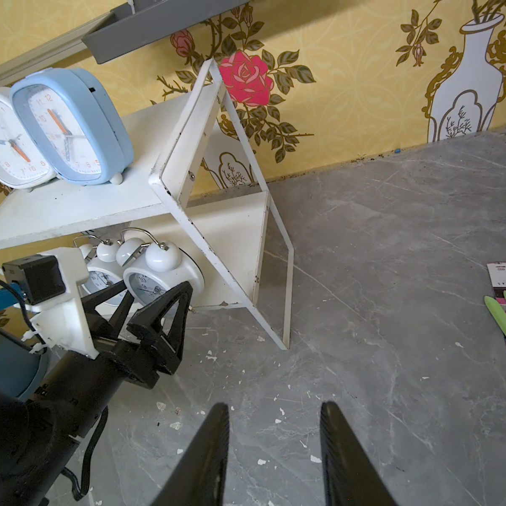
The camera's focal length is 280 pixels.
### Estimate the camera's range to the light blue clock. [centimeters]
about 25.1 centimeters

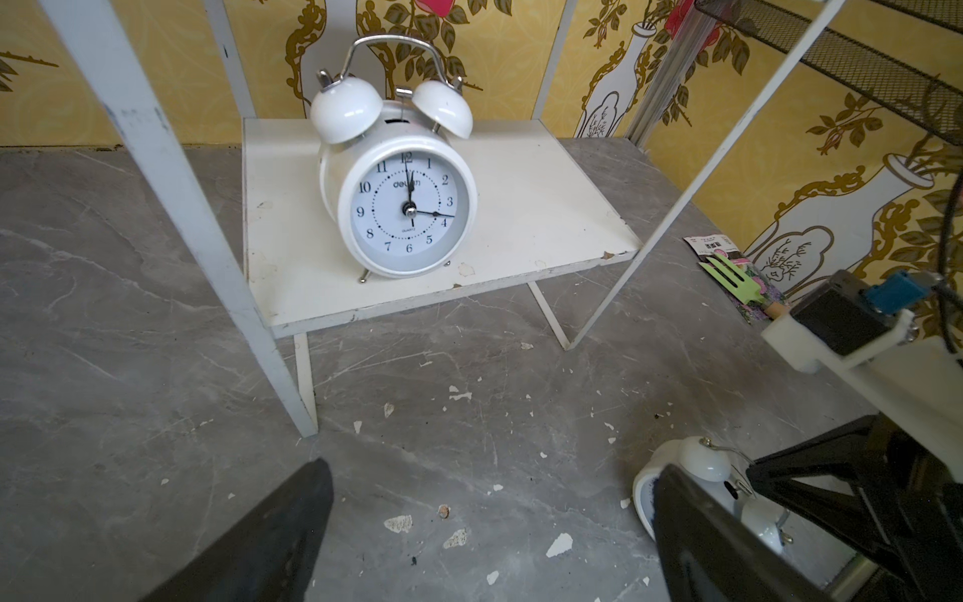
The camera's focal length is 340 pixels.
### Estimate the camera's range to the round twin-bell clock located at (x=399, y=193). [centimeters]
about 17.5 centimeters

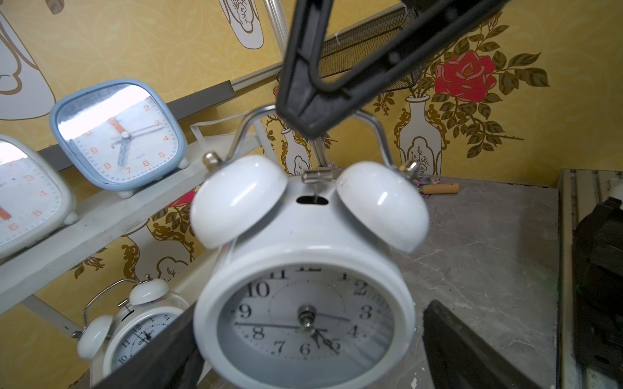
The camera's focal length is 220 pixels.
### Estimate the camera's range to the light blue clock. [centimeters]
about 21.2 centimeters

